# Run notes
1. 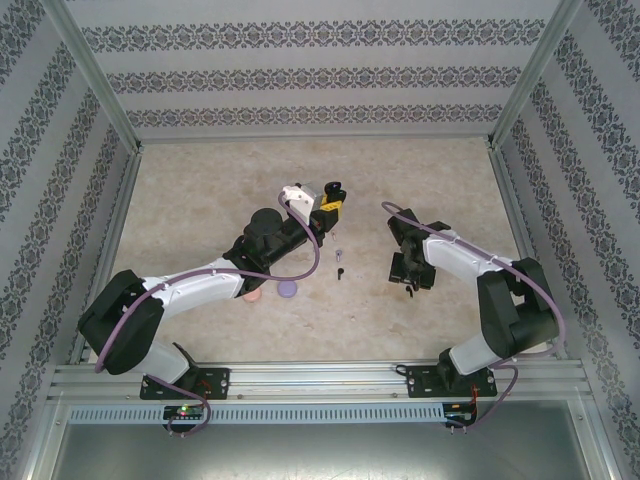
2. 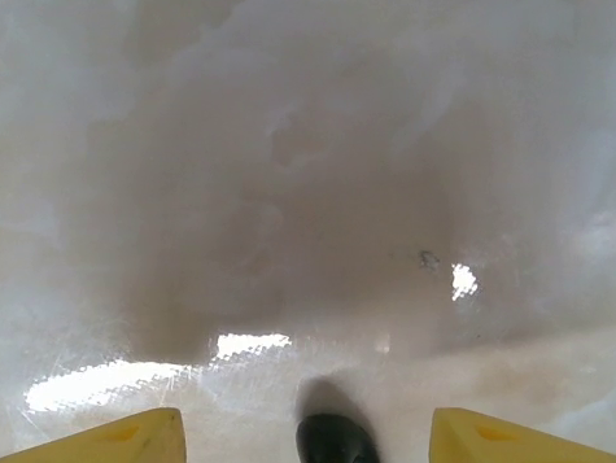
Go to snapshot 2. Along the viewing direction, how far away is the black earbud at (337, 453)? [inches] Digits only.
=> 4
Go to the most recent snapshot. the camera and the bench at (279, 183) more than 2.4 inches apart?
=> Yep.
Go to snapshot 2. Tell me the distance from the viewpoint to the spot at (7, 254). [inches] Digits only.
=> 4
